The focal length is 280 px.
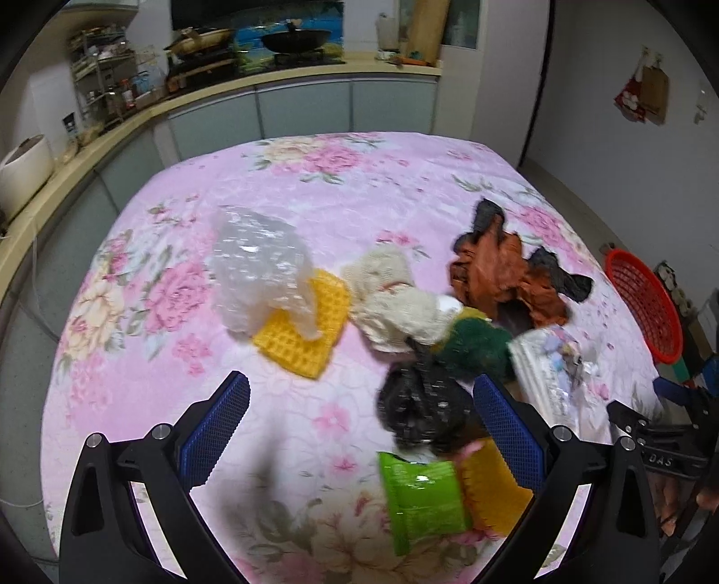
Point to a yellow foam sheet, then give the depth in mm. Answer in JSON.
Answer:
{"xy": [306, 333], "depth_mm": 166}

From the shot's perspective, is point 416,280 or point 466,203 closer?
point 416,280

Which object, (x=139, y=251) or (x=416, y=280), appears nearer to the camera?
(x=416, y=280)

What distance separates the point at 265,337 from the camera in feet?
0.566

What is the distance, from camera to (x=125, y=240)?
26.0 cm

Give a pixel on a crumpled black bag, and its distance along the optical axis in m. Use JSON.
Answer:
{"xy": [418, 409], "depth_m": 0.130}

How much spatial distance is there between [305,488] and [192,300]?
0.584ft

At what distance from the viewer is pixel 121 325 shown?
0.637 feet

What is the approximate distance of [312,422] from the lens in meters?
0.157

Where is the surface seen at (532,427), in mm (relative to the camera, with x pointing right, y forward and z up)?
(53, 65, -39)

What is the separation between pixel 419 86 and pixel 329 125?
1.383 feet

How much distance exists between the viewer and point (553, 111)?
1.424 m

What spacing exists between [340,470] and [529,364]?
0.408ft

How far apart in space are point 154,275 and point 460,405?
0.956 feet

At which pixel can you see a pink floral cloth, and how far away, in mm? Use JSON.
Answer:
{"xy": [279, 189], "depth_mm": 311}

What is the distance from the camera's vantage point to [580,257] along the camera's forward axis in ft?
0.817

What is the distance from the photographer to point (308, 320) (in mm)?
163

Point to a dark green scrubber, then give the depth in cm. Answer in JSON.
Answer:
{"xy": [477, 346], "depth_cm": 14.6}

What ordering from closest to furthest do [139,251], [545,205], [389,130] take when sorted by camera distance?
[139,251]
[545,205]
[389,130]

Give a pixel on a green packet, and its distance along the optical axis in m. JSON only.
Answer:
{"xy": [423, 499], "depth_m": 0.108}

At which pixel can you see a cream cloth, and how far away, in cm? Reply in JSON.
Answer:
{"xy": [396, 301], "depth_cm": 16.9}

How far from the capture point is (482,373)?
15.5 centimetres

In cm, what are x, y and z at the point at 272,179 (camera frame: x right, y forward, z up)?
(-11.1, 32.5, 15.4)
